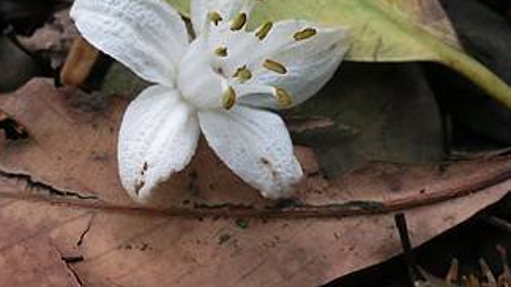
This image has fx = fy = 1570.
The camera's distance to the white flower at (210, 76) comes out to 175 mm.
Looking through the camera, the flower center is about 177 mm away.
The white petal at (155, 141) sits 172 mm from the camera.
